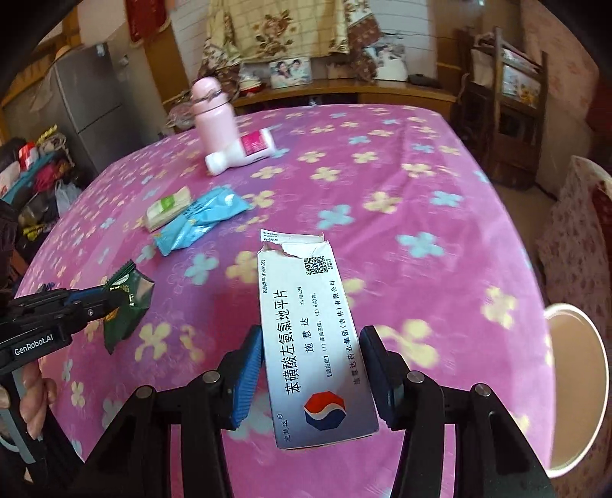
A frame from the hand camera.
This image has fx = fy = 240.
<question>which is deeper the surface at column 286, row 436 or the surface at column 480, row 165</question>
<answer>surface at column 480, row 165</answer>
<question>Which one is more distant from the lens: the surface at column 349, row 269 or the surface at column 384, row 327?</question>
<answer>surface at column 349, row 269</answer>
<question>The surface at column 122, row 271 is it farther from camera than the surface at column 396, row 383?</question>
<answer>Yes.</answer>
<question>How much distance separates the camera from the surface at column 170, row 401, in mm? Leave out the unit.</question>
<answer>65</answer>
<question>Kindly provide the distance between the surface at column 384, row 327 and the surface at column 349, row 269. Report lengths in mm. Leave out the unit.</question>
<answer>60</answer>
